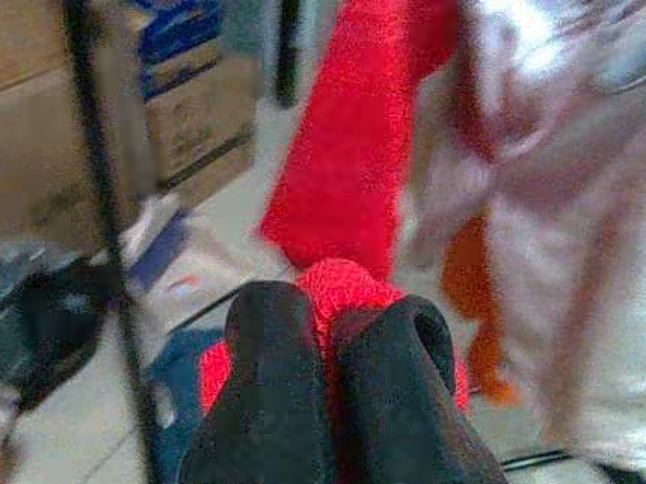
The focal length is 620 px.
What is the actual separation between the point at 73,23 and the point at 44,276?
65.3cm

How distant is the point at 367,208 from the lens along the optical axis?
38.7 cm

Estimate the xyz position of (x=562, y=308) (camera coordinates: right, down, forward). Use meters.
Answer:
(0.202, 0.057, 0.541)

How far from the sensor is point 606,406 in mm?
522

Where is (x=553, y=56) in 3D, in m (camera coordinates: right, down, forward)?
(0.188, -0.153, 0.532)

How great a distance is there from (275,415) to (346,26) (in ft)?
1.12

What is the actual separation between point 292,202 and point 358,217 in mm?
46

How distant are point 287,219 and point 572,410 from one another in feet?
1.04

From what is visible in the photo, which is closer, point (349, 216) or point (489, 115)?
point (349, 216)

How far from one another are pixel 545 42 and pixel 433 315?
51.7cm

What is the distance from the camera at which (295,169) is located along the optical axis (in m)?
0.40

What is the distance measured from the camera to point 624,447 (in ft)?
1.73

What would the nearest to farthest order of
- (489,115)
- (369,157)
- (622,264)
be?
(369,157) < (622,264) < (489,115)

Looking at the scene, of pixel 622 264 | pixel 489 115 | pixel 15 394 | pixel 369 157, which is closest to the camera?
pixel 369 157

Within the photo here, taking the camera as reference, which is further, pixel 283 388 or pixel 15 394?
pixel 15 394

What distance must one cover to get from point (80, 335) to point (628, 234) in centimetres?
80.7

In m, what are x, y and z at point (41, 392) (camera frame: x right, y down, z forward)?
(-0.444, 0.238, 0.926)

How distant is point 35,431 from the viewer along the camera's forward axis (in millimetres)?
897

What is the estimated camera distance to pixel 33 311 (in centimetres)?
92.1

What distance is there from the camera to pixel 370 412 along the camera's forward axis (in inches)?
2.73

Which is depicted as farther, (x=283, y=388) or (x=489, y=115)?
(x=489, y=115)

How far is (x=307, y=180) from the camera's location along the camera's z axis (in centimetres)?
39.6

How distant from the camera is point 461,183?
691mm
